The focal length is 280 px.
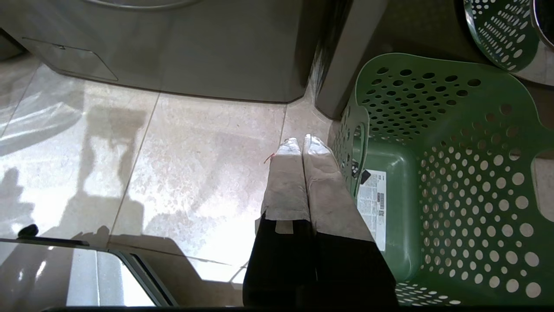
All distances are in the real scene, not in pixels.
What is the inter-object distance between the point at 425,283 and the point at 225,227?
436 millimetres

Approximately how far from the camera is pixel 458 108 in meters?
0.53

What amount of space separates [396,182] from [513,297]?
328 millimetres

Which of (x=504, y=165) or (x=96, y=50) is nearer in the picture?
(x=504, y=165)

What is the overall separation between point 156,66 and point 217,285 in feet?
1.61

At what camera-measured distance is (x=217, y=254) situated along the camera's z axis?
61.3cm

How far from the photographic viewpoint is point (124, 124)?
69.7 cm

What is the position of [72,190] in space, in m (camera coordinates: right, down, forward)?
(-0.478, 0.077, 0.640)

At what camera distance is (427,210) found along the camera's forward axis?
62.0 centimetres

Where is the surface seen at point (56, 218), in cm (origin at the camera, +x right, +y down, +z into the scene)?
(-49.7, 13.8, 61.9)

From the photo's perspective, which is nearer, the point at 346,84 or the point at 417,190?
the point at 346,84

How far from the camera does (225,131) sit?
27.83 inches

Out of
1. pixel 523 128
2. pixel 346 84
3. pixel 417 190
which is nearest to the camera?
pixel 523 128

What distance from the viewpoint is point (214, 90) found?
683mm

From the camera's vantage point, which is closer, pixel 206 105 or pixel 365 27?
pixel 365 27

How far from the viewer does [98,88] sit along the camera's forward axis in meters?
0.72

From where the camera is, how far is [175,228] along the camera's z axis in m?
0.63

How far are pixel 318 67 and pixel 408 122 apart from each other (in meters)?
0.24

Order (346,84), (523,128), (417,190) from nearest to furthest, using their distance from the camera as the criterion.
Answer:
(523,128)
(346,84)
(417,190)

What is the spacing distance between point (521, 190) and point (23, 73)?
3.638 ft

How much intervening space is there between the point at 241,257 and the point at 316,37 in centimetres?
47.8

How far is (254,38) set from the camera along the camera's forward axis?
510 mm

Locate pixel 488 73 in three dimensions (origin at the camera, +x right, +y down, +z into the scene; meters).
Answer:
(0.335, -0.133, 0.443)
